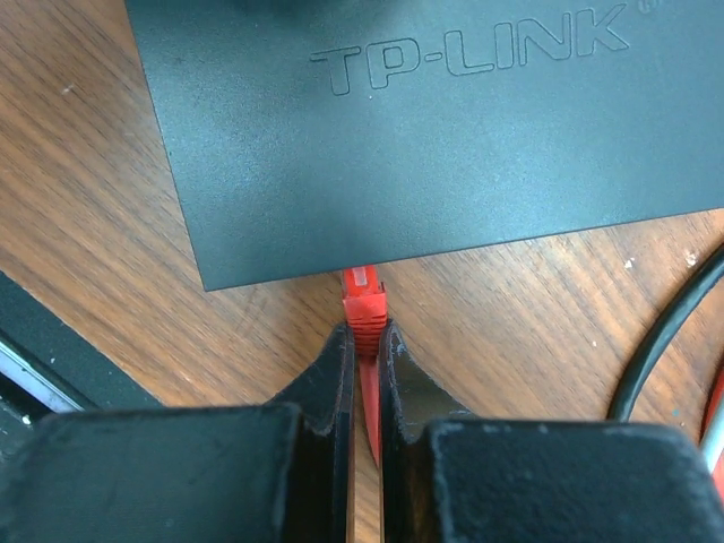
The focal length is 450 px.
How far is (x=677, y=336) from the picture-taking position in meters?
0.16

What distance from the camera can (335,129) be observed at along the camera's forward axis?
110mm

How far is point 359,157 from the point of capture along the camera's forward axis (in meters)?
0.11

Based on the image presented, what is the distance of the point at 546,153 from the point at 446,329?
6.8 centimetres

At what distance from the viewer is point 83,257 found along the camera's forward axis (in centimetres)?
14.3

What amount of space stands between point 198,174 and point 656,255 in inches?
5.79

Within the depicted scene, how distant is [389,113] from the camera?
109mm

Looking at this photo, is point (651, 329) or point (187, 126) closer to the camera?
point (187, 126)

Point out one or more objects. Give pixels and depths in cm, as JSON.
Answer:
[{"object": "switch", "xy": [430, 136], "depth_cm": 11.1}, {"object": "red plug", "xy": [363, 300], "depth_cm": 13.3}]

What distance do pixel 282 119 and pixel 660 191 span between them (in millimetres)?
101

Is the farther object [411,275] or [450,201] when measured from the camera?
[411,275]

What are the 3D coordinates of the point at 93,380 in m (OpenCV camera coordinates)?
(-0.110, 0.040, 0.175)

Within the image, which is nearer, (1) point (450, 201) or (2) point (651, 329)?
(1) point (450, 201)

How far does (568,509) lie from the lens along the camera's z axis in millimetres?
30

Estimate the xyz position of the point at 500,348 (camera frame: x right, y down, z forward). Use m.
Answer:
(0.046, 0.025, 0.158)

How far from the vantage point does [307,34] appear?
10.3cm

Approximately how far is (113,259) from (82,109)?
46 mm

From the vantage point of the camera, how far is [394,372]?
10.0cm
